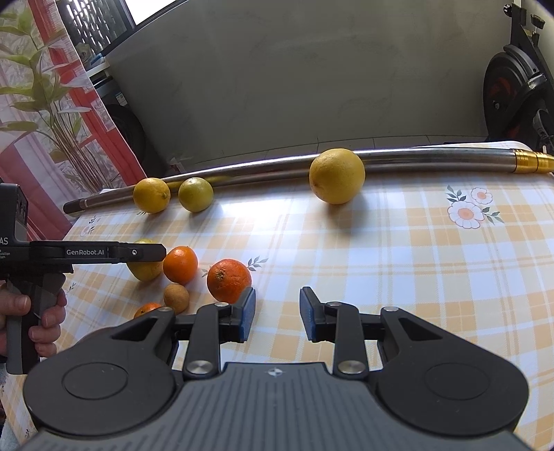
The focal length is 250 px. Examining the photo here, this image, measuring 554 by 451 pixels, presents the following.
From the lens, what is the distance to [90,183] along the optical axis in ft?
2.56

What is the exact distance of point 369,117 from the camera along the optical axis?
1.15 m

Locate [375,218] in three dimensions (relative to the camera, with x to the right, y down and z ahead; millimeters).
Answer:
(96, -10, 237)

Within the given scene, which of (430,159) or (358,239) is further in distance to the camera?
(430,159)

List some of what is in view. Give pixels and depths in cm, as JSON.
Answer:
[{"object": "small round brown fruit", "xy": [176, 297], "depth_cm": 21.9}]

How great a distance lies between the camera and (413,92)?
3.197 ft

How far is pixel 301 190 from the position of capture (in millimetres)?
301

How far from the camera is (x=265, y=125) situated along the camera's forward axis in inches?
52.94

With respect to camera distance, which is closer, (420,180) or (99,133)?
(420,180)

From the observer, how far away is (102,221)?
435 millimetres

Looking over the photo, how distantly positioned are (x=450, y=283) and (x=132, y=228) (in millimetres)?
423

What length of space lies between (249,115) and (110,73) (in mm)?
1010

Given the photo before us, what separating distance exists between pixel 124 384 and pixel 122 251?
19.3 cm

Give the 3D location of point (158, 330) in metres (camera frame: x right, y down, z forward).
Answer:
(-0.037, 0.032, 0.072)

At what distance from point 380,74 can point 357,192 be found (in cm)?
107.0

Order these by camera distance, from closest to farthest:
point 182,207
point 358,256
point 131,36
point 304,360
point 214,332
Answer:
point 214,332 → point 304,360 → point 358,256 → point 182,207 → point 131,36

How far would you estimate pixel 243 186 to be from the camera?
347 mm

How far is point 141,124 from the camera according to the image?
147.6 centimetres
